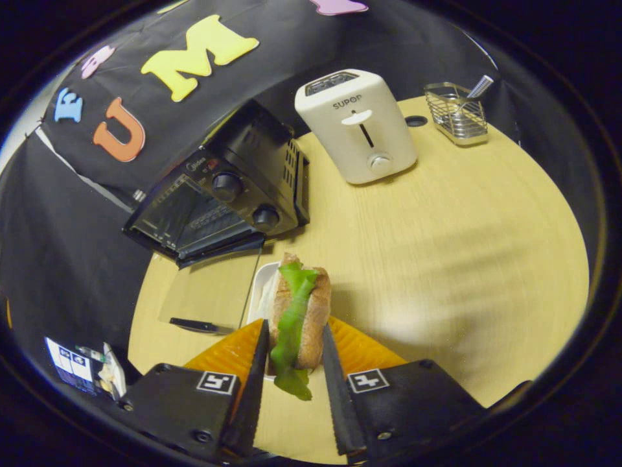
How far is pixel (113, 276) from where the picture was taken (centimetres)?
66.6 cm.

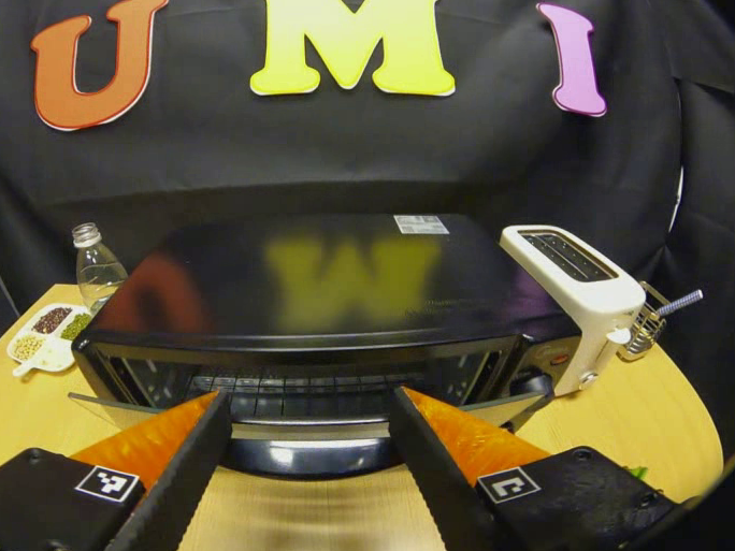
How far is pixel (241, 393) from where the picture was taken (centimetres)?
30.5 cm.

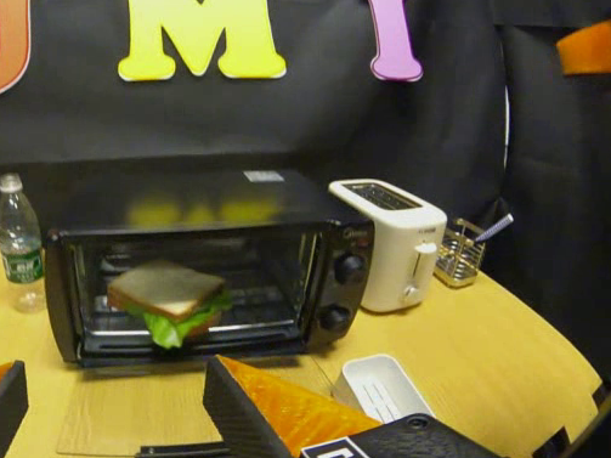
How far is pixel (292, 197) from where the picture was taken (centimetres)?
43.9 cm.

